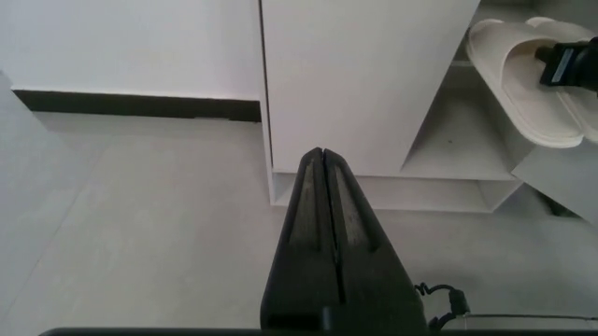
1. Point to the floor.
(139, 215)
2. How far back from the lens is point (127, 215), in centimetres?
58.3 cm
3. Which sits in front relative to the camera, point (488, 269) or point (199, 147)?
Point (488, 269)
